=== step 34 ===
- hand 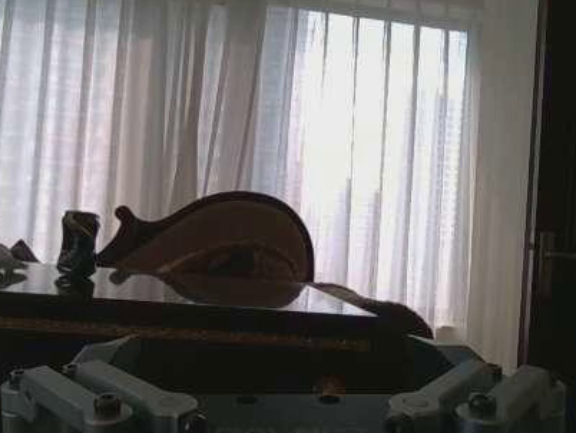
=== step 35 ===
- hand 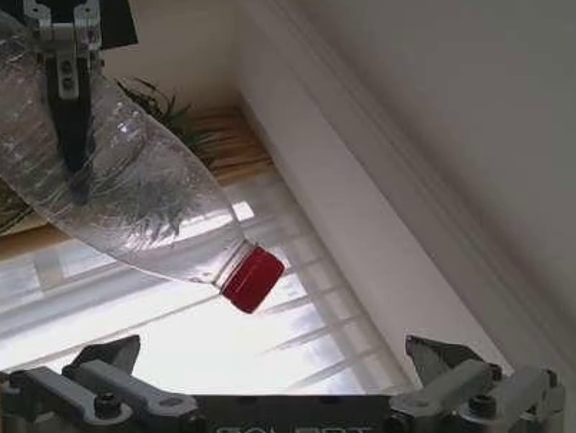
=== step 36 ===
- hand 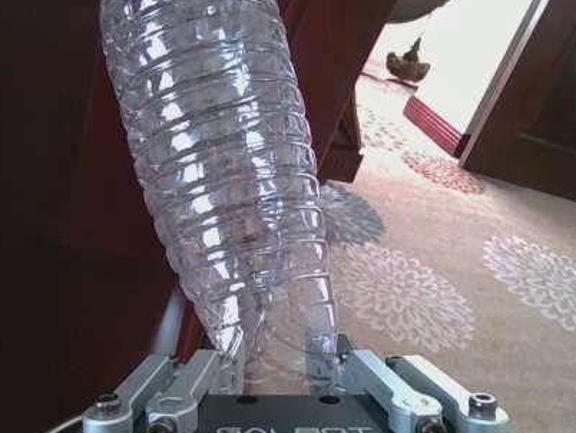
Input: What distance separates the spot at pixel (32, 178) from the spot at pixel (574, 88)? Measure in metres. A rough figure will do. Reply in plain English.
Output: My estimate is 1.8 metres.
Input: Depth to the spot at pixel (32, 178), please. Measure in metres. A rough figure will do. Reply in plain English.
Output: It's about 0.7 metres away.
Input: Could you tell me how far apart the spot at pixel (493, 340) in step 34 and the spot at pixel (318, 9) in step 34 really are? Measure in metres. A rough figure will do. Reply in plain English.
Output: Roughly 2.0 metres.
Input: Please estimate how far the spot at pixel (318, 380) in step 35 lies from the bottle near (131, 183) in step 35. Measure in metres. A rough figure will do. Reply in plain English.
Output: Roughly 2.6 metres in a straight line.
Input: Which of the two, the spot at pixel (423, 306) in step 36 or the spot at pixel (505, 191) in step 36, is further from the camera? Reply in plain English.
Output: The spot at pixel (505, 191) in step 36 is the farther one.
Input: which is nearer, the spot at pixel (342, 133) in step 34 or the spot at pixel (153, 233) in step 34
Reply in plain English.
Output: It's the spot at pixel (153, 233) in step 34.
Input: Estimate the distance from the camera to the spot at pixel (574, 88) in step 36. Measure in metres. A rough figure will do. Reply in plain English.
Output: Depth: 1.9 metres.
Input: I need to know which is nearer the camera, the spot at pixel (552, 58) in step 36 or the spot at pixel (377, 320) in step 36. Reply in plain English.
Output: It looks like the spot at pixel (377, 320) in step 36 is nearer.
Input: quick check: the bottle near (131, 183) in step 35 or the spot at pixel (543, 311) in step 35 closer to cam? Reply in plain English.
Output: Looks like the bottle near (131, 183) in step 35.
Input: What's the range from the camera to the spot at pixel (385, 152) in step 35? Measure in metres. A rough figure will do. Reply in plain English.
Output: Looks like 2.4 metres.
